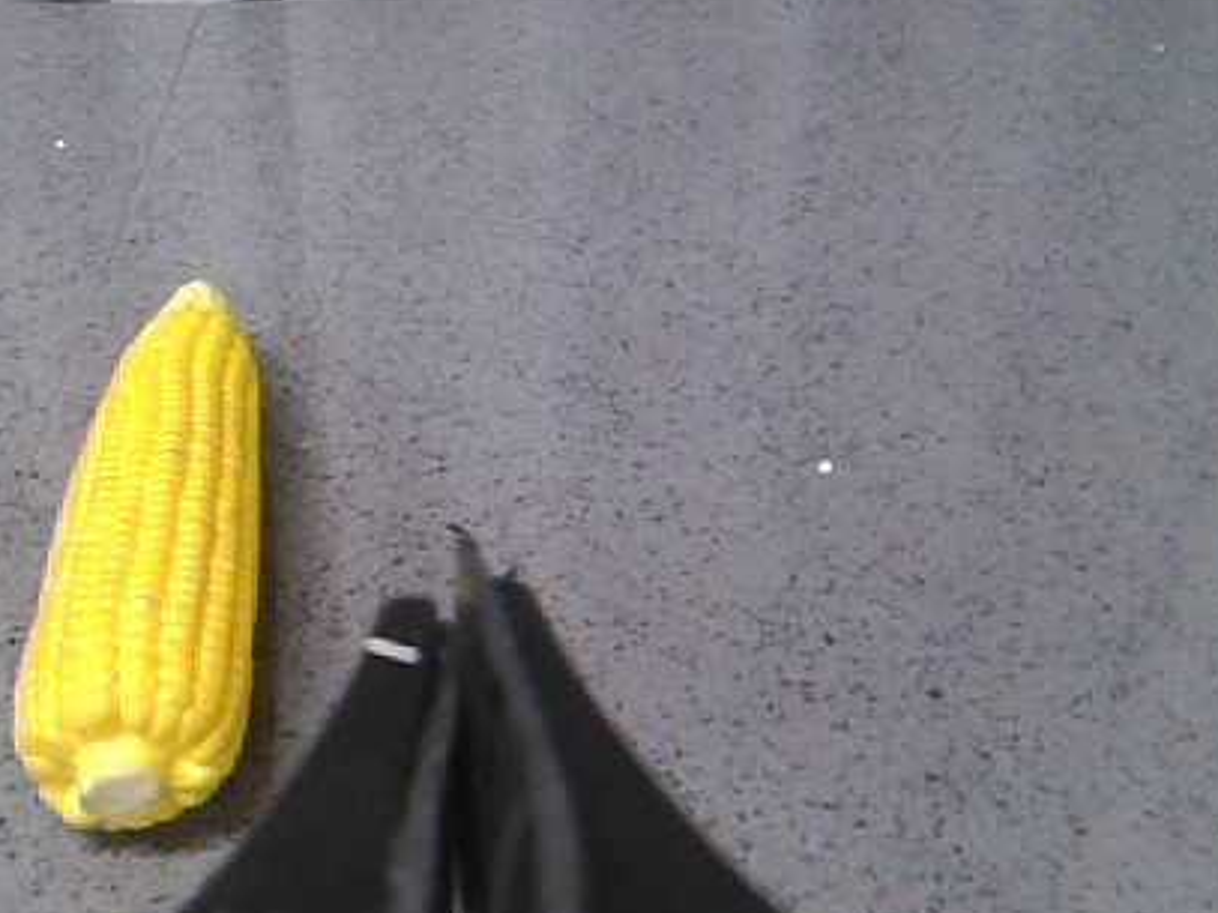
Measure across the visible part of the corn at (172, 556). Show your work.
True span ≈ 4.6 cm
Endpoints: (52, 549), (255, 562)
Apparent span = √((255 − 52)² + (562 − 549)²) = 203 px
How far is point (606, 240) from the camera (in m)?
0.516
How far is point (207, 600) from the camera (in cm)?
32.4
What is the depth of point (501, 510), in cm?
40.4
